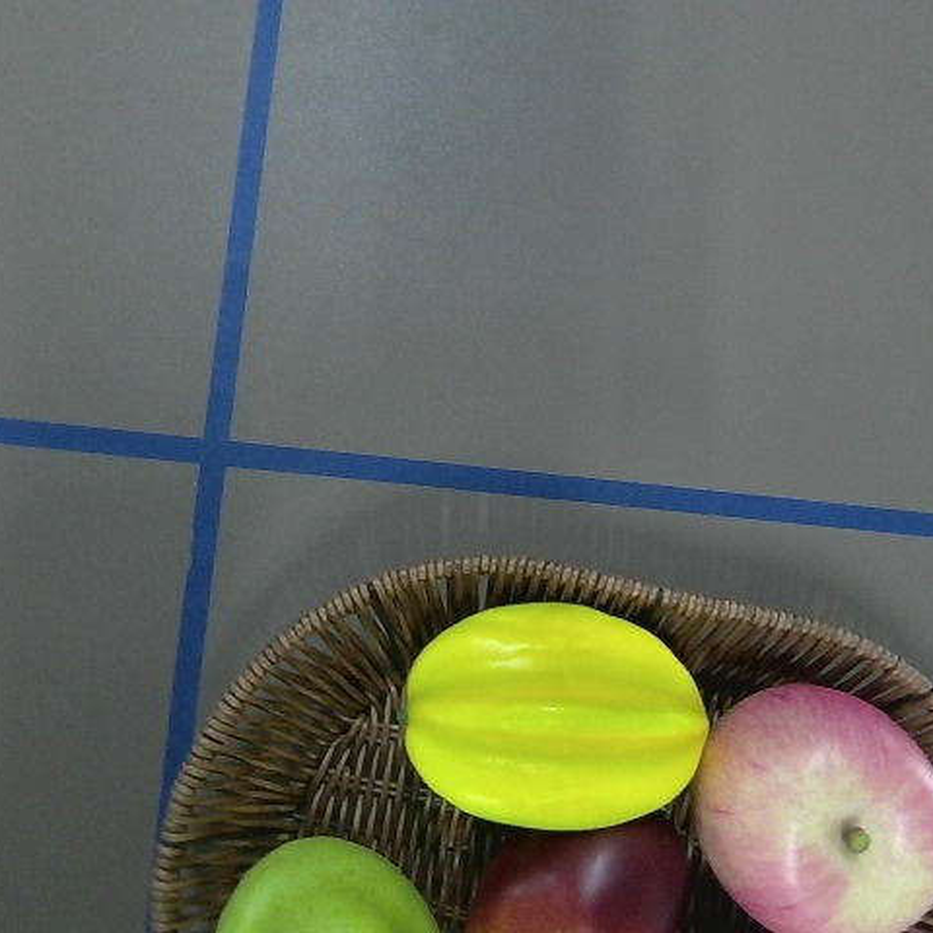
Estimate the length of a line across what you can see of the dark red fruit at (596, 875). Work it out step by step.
Actual size ≈ 6.8 cm
Opposite edges: (486, 875), (689, 875)
Size in the image = 689 - 486 = 203 px
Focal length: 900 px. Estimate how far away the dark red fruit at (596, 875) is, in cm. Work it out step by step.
Distance = focal length * actual size / size in the image = 900 * 6.8 / 203 = 30.1 cm
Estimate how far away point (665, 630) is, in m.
0.327
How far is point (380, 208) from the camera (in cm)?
36.6
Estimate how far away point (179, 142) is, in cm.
36.2
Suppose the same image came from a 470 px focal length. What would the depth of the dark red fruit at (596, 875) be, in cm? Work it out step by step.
Distance = focal length * actual size / size in the image = 470 * 6.8 / 203 = 15.7 cm
